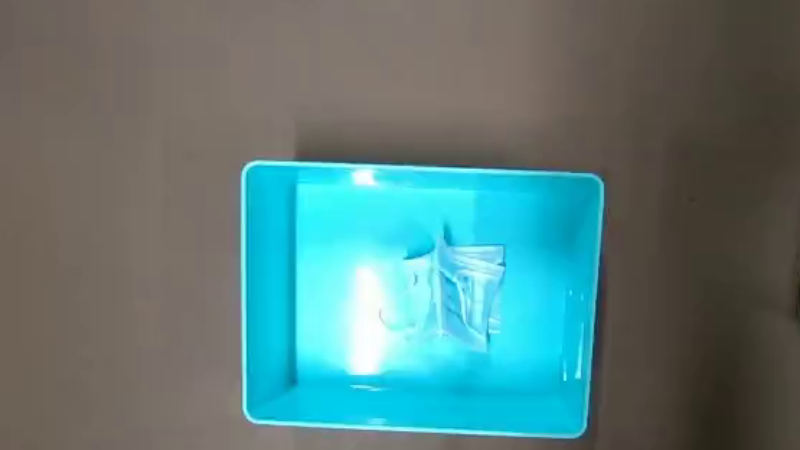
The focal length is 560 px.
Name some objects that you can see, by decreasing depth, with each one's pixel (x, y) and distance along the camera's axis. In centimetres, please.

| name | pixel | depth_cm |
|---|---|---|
| blue plastic tray | [316, 351] | 61.3 |
| clear plastic packet | [446, 292] | 57.8 |

